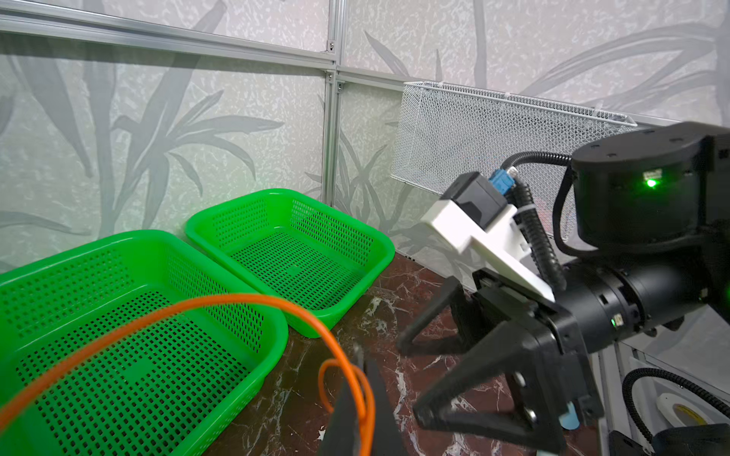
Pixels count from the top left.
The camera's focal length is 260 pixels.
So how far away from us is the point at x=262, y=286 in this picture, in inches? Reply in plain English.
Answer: From the viewpoint of this photo, the point at x=262, y=286 is 15 inches away.
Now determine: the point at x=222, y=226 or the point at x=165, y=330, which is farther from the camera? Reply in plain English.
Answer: Between the point at x=222, y=226 and the point at x=165, y=330, the one lying at greater depth is the point at x=222, y=226.
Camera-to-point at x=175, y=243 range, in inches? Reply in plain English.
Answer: From the lens, the point at x=175, y=243 is about 17 inches away.
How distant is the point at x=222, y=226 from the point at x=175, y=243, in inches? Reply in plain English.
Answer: The point at x=222, y=226 lies at a distance from the point at x=175, y=243 of about 5 inches.
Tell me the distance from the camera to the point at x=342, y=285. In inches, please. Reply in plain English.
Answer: In this image, the depth of the point at x=342, y=285 is roughly 21 inches.
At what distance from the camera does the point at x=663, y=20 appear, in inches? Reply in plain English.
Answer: From the lens, the point at x=663, y=20 is about 14 inches away.
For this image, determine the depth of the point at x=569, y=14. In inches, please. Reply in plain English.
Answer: Looking through the camera, the point at x=569, y=14 is about 16 inches away.
